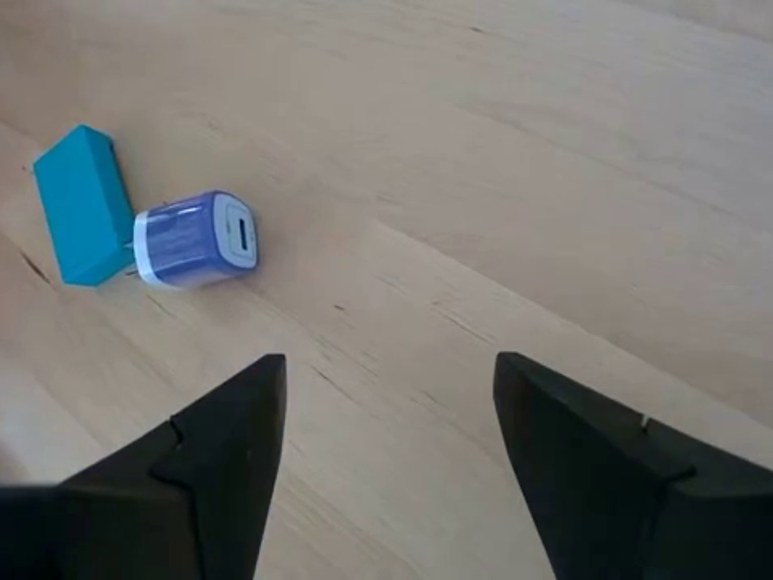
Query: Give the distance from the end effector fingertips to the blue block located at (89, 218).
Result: It measures 17.1 cm.
